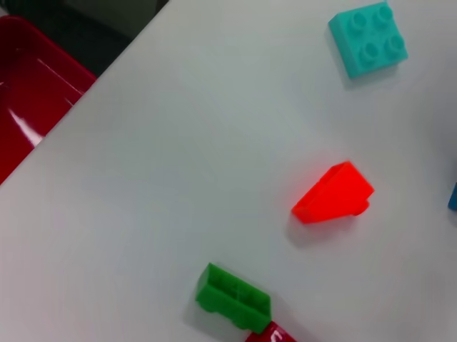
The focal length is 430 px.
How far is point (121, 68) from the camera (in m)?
0.19
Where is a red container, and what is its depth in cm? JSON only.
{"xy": [43, 81], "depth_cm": 66.6}
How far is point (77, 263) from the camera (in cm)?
17.4
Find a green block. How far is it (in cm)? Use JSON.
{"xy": [223, 293], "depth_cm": 17.3}
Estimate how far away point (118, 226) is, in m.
0.18
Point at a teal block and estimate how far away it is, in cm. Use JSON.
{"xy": [370, 43], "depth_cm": 21.5}
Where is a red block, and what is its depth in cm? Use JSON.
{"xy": [340, 195], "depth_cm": 19.5}
